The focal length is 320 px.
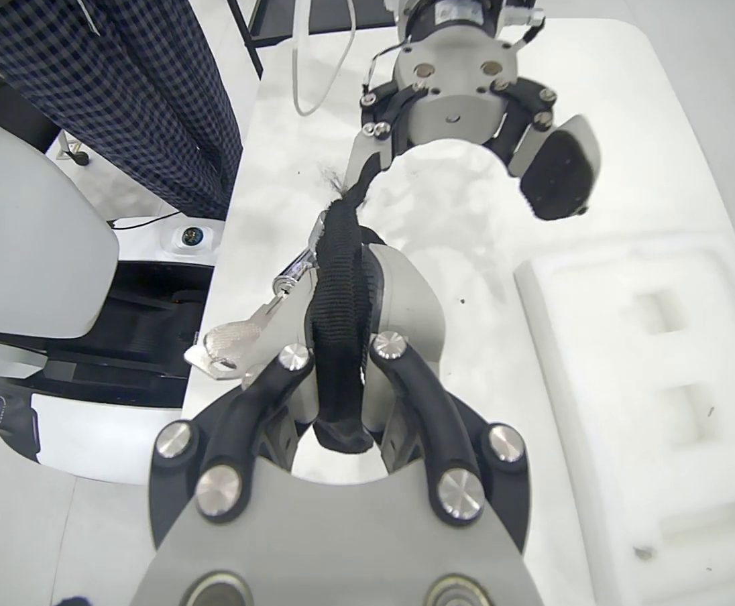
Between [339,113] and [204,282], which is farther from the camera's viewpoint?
[204,282]

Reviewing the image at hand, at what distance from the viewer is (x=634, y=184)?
14.25 inches

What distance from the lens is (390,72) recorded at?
0.451 meters

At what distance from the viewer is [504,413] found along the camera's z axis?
31.2 centimetres

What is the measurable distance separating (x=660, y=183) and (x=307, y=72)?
20.21 inches

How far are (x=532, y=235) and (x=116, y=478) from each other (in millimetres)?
822

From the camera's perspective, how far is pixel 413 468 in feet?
0.215

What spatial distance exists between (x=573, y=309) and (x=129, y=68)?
748 mm

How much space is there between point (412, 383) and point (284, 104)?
51.2 centimetres

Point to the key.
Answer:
(225,340)

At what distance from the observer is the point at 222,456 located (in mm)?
64

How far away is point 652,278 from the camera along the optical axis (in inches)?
11.89

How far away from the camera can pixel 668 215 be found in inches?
13.62

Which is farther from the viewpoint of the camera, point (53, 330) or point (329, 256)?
point (53, 330)

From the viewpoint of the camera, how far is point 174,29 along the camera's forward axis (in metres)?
0.503

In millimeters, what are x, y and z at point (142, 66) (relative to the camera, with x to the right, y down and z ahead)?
(-416, -434, 504)

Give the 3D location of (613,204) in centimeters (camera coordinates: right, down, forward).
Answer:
(28.2, -11.2, 35.7)

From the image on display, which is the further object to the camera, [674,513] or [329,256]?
[674,513]
